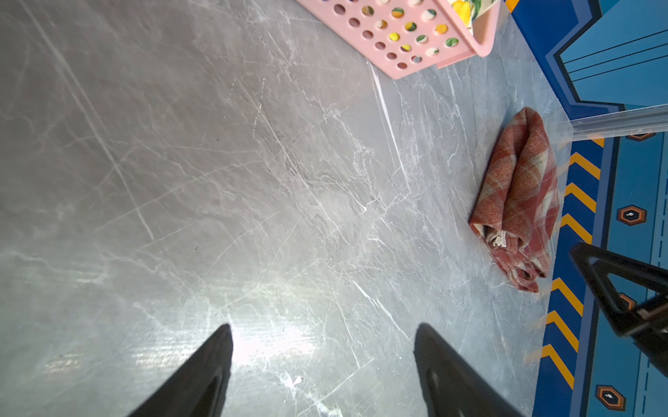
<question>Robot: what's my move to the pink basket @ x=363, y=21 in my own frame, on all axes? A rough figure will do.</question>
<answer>right by 31 mm, up by 124 mm, forward by 153 mm</answer>
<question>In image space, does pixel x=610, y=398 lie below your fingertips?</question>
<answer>yes</answer>
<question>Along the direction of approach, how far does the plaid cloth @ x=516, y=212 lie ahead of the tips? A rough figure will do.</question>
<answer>about 227 mm</answer>
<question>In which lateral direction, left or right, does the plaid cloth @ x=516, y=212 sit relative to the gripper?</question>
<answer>right</answer>
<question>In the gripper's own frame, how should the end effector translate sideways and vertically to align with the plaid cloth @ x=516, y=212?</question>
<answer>right by 274 mm, down by 70 mm</answer>
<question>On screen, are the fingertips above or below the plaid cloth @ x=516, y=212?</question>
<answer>below</answer>
